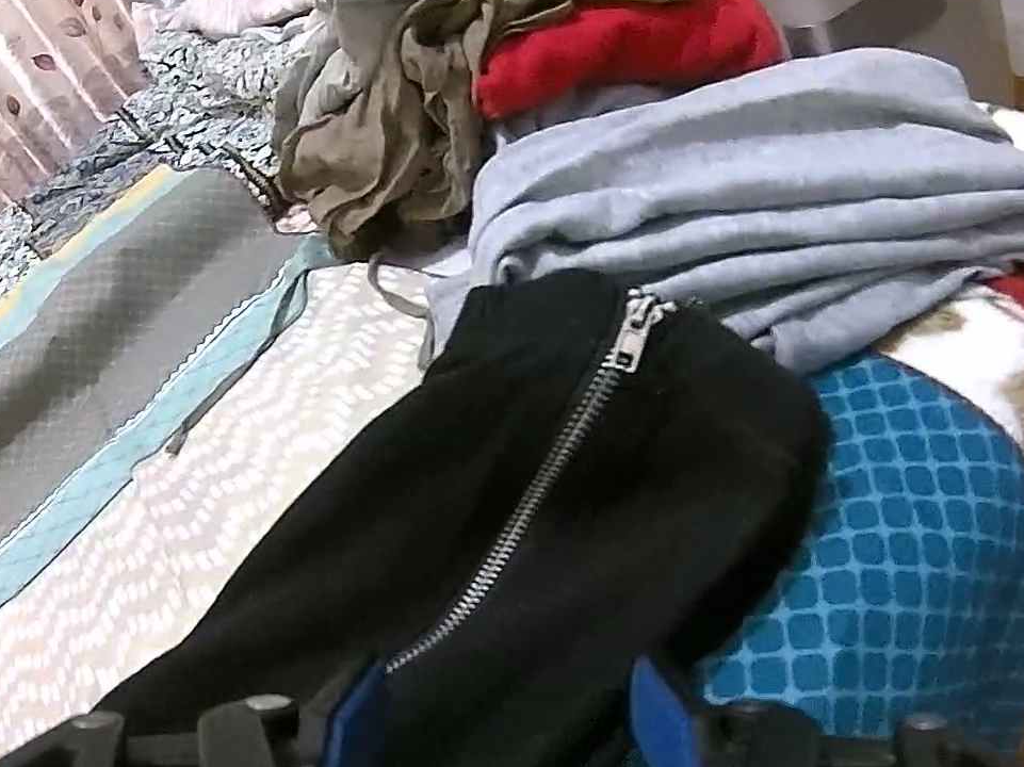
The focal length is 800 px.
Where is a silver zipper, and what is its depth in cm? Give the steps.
Pixel: (648, 309)
Edge pixels: (417, 659), (656, 297)
Size in the image = √((656 - 417)² + (659 - 297)²) = 434 px
Actual size ≈ 13.4 cm
Depth = focal length · actual size / size in the image = 800 · 13.4 / 434 = 24.7 cm
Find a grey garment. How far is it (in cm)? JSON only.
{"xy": [814, 198], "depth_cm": 25.8}
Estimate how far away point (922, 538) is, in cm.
21.6
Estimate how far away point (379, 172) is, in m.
0.425
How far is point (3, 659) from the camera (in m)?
0.401
